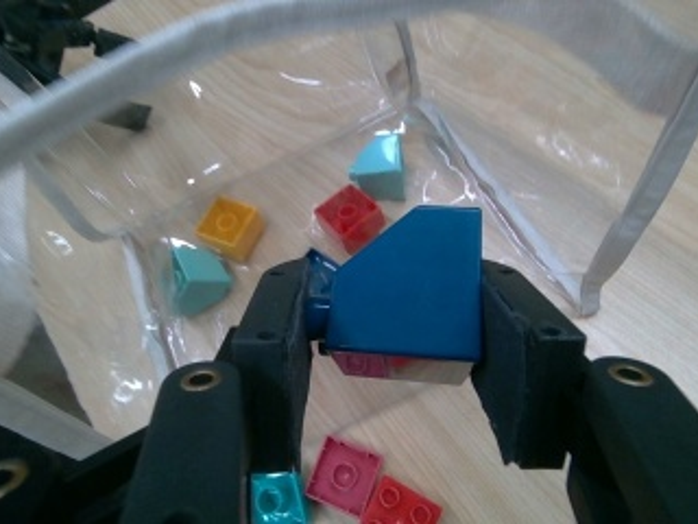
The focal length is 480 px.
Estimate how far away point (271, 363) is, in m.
0.073
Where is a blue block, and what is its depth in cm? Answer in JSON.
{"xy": [376, 171], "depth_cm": 29.9}
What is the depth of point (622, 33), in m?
0.146
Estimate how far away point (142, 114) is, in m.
0.383
